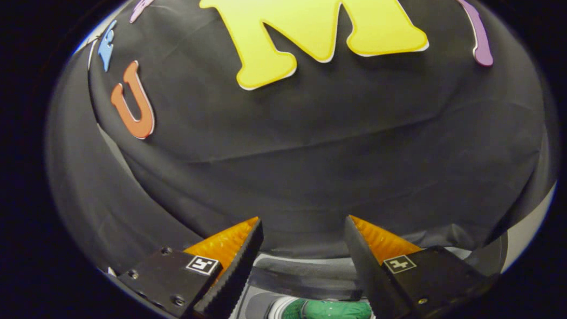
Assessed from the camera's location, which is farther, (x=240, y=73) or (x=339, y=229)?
(x=339, y=229)

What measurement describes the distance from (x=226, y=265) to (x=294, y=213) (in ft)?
1.706

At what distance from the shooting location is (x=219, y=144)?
0.448 meters

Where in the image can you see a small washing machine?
[300,279]

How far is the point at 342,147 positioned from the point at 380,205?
10.91 inches

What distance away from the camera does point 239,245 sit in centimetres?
10.4

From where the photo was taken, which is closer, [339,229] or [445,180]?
[445,180]

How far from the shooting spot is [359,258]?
0.318ft

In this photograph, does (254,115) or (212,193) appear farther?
(212,193)

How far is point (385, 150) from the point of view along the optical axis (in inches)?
13.64

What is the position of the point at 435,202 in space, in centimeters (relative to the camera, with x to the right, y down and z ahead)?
(51.4, 18.4, 40.6)

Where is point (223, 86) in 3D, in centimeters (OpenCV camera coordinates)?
(-13.7, -17.9, 33.1)

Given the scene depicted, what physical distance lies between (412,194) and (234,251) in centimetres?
52.5

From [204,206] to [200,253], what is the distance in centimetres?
75.4

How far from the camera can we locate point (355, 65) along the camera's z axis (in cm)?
24.6

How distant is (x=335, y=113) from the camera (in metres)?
0.321

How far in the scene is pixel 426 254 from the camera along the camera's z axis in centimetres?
5.8

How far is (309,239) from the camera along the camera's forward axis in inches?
25.97
